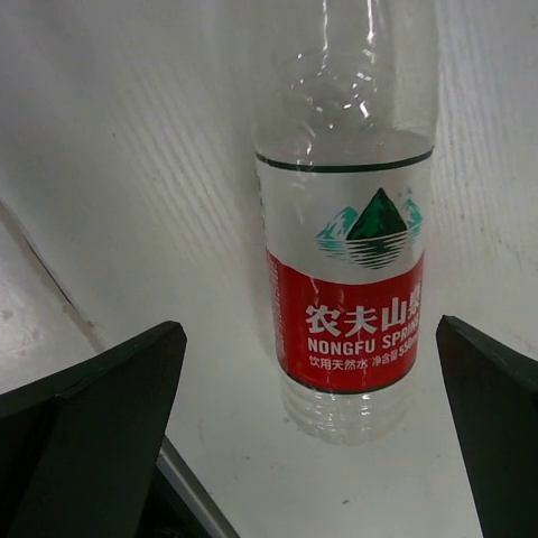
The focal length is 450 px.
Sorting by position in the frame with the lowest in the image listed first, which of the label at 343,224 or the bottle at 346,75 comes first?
the label
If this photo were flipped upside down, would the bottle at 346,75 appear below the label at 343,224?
yes
